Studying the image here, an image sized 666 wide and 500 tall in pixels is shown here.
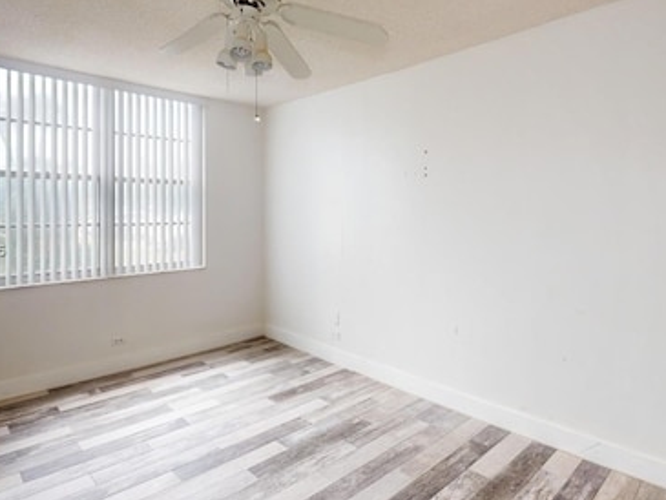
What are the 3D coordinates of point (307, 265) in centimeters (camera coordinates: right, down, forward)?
(-24, 16, 454)

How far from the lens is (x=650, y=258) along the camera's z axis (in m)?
2.27

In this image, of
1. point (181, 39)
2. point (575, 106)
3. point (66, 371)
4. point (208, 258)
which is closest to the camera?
point (181, 39)

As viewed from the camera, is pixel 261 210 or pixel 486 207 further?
pixel 261 210

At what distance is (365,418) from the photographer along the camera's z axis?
121 inches

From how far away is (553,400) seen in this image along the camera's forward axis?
2.67 m

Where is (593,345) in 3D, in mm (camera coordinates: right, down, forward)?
(1542, 564, 2489)

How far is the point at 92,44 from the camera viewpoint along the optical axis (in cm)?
312

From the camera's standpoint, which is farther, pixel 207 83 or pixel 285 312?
pixel 285 312

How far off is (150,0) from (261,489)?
2680mm

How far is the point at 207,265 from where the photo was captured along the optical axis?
4646 millimetres

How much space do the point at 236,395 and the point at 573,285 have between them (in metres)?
2.56

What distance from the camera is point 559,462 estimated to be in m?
2.47

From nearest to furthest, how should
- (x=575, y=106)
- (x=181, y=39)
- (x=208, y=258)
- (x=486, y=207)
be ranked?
(x=181, y=39)
(x=575, y=106)
(x=486, y=207)
(x=208, y=258)

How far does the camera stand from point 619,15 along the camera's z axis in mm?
2325

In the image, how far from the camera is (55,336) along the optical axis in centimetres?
372

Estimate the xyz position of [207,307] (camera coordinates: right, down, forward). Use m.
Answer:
(-1.29, 0.60, 4.65)

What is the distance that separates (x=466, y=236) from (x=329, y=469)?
1.77 m

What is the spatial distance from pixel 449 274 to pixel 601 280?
3.36ft

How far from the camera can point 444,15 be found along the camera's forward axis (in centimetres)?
253

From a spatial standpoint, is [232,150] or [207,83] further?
[232,150]

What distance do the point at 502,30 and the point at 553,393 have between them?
2309mm

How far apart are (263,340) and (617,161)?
3812mm
